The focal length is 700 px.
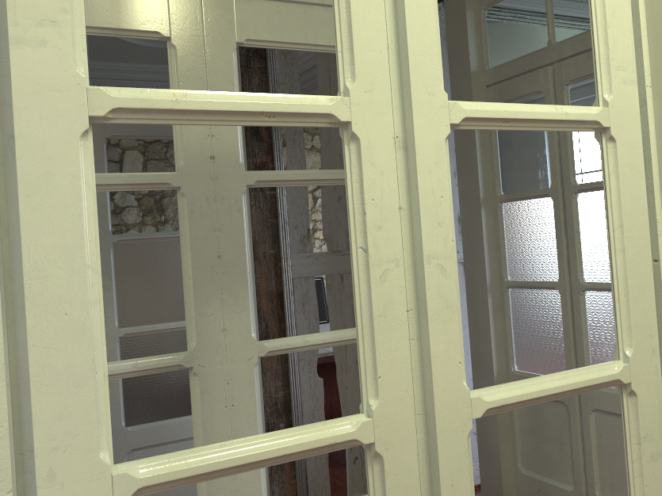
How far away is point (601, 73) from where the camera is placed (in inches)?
46.7

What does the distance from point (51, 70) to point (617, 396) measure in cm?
274

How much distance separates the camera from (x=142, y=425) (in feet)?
10.4

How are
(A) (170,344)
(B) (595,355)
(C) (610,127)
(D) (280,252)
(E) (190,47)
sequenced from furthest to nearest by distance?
(D) (280,252), (A) (170,344), (B) (595,355), (E) (190,47), (C) (610,127)

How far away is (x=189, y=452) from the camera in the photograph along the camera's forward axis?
2.82ft

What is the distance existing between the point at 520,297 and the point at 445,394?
8.34ft

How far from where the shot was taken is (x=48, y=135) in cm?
78

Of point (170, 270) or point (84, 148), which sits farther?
point (170, 270)

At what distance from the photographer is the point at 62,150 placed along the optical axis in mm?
790

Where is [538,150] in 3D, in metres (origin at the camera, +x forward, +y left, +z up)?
(3.24, -0.97, 0.46)

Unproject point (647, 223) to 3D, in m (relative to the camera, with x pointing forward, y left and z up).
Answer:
(1.21, -0.56, 0.04)

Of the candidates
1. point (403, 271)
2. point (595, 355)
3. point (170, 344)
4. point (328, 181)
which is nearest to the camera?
point (403, 271)

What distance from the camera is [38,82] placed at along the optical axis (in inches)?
30.7

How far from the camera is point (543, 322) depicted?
130 inches

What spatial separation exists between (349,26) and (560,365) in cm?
263

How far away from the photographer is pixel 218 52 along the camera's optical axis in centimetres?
176

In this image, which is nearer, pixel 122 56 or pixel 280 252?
pixel 122 56

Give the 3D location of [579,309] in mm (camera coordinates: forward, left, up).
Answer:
(3069, -1100, -271)

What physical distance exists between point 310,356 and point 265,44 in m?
2.02

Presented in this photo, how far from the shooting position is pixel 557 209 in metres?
3.14

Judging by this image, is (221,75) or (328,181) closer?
(221,75)

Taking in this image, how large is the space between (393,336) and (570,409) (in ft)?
8.16

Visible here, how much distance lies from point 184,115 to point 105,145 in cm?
241
